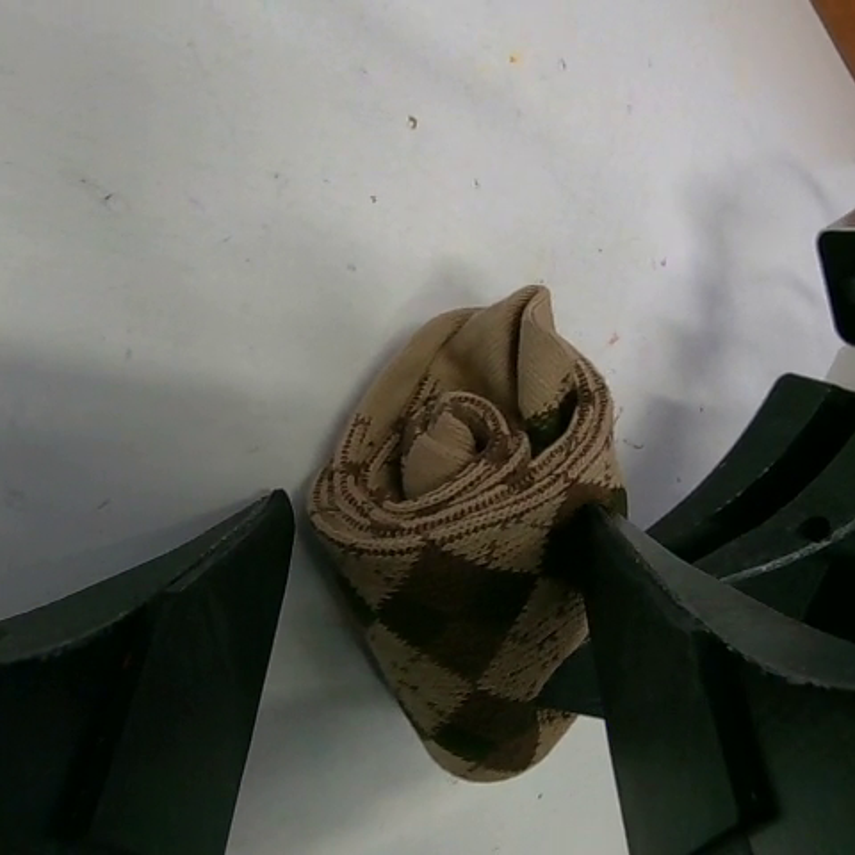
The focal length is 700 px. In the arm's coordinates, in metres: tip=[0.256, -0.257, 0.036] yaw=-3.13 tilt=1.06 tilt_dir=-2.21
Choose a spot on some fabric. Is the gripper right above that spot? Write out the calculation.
Fabric: at (476, 444)
Where the gripper would land: (432, 514)
Gap right in the image: about 0.007 m
Gap up in the image: about 0.015 m
Image right, in the arm's axes = (cos(yaw), sin(yaw)) = (cos(-3.13), sin(-3.13)) = (-1.000, -0.012)
Image up, in the arm's axes = (-sin(yaw), cos(yaw)) = (0.012, -1.000)
Move = gap right * image right + gap up * image up = 0.007 * (-1.000, -0.012) + 0.015 * (0.012, -1.000) = (-0.007, -0.015) m
Goal = tip + move = (0.256, -0.257) + (-0.007, -0.015) = (0.249, -0.272) m
Distance to move = sqrt((-0.007)^2 + (-0.015)^2) = 0.017 m
Lined up (within 0.02 m)? 0.017 < 0.02, so yes
